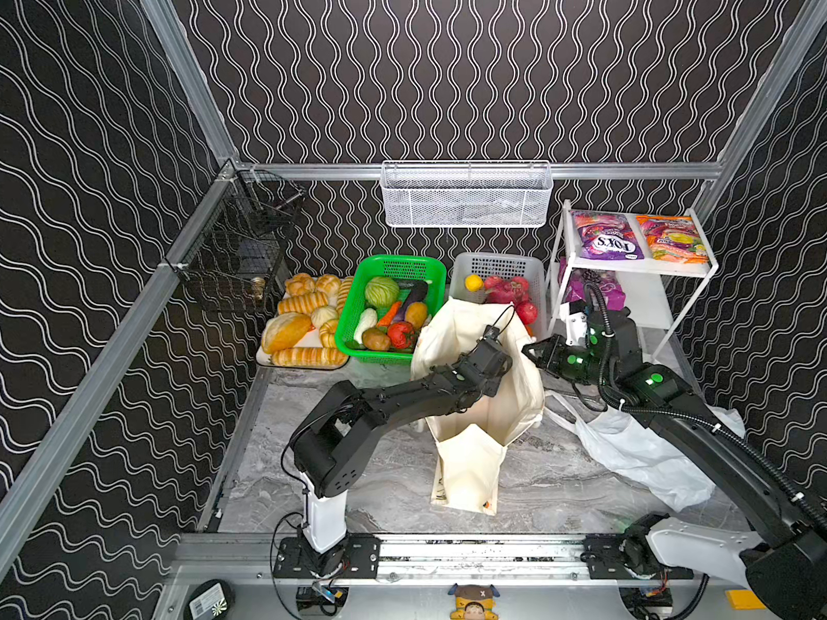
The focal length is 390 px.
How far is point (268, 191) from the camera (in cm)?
100.8
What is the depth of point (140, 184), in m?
0.668
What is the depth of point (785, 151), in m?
0.775
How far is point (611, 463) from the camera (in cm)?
83.2
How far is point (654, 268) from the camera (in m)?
0.802
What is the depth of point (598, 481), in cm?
86.0
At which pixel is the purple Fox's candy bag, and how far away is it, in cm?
(601, 235), 80.6 cm
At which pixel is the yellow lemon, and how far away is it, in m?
(474, 283), 1.182 m
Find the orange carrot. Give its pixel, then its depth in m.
(384, 322), 1.089 m
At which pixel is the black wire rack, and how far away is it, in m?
(236, 263), 0.944 m
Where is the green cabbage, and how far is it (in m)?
(380, 291), 1.100 m
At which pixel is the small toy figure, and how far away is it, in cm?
(473, 601), 69.3 cm
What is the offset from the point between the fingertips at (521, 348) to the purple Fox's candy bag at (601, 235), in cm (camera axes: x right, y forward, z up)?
17.5, 4.8, 23.3
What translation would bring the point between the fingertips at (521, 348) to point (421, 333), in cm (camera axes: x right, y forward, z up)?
-19.8, 0.7, 2.9
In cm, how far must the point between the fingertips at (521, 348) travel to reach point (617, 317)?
22.0
